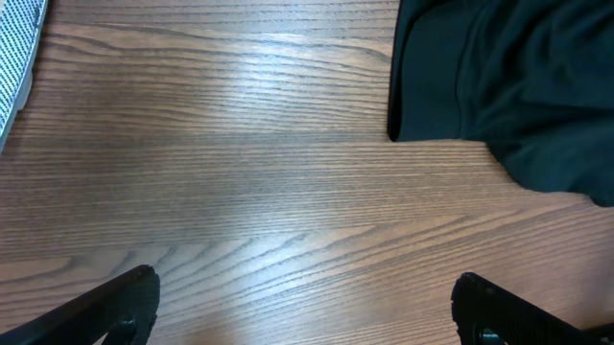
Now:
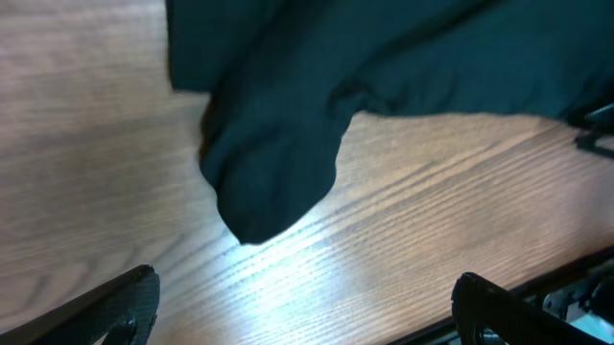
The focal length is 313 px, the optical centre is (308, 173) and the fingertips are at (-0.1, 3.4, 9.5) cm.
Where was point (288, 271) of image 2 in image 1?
[326, 290]
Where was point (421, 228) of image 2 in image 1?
[446, 273]
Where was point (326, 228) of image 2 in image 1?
[368, 257]
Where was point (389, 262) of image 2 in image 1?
[413, 299]
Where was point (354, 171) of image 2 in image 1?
[403, 210]
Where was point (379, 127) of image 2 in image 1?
[431, 179]
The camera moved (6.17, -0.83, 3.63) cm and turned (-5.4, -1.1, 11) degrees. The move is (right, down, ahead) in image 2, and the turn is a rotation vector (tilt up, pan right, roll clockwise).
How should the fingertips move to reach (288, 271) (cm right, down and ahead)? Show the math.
Match in image 1: (326, 290)
Lens distortion: small
With the camera's turn undone = (326, 290) rotated by (5.4, 1.1, -11) degrees = (350, 252)
Disparity in x = 350 - 288 = 62 px
Pixels from centre = 350 - 308 = 42 px
Depth = (focal length × move right - pixels from centre × move ahead) / disparity = (313 × 6.17 - 42 × 3.63) / 62 = (1931.21 - 152.46) / 62 = 1778.75 / 62 = 28.7 cm
Right of the camera = (x - centre x) × depth / focal length = (288 - 308) × 28.7 / 313 = -1.8 cm
Down from the camera = (y - centre y) × depth / focal length = (271 - 173) × 28.7 / 313 = 9.0 cm
From the fingertips = (right, down, depth) - fingertips = (-1.8, 9.0, 28.7) - (-0.1, 3.4, 9.5) = (-1.7, 5.6, 19.2) cm
Between the fingers? no
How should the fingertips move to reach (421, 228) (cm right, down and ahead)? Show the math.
Match in image 1: (446, 273)
Lens distortion: small
With the camera's turn undone = (446, 273) rotated by (5.4, 1.1, -11) degrees = (464, 214)
Disparity in x = 464 - 421 = 43 px
Pixels from centre = 464 - 308 = 156 px
Depth = (focal length × move right - pixels from centre × move ahead) / disparity = (313 × 6.17 - 156 × 3.63) / 43 = (1931.21 - 566.28) / 43 = 1364.93 / 43 = 31.7 cm
Right of the camera = (x - centre x) × depth / focal length = (421 - 308) × 31.7 / 313 = 11.4 cm
Down from the camera = (y - centre y) × depth / focal length = (228 - 173) × 31.7 / 313 = 5.6 cm
From the fingertips = (right, down, depth) - fingertips = (11.4, 5.6, 31.7) - (-0.1, 3.4, 9.5) = (11.5, 2.2, 22.2) cm
Between the fingers? no
